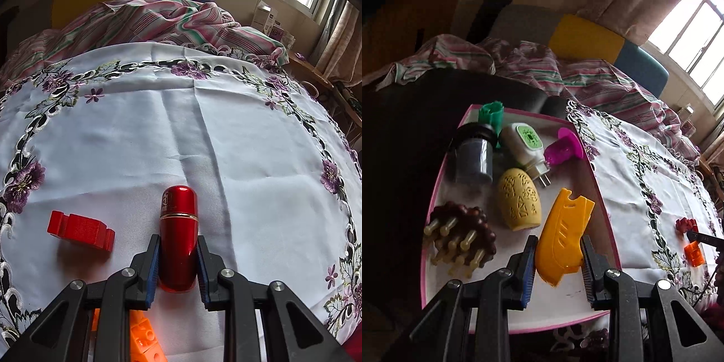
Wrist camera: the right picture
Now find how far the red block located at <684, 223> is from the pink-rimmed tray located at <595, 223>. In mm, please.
~258 mm
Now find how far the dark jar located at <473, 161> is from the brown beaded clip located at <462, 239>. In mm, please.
~86 mm
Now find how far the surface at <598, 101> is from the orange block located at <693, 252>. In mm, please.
~626 mm
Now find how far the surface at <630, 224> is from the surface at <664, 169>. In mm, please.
~307 mm
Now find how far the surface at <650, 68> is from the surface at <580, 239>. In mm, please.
~1153 mm
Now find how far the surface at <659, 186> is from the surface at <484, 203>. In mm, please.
~405 mm
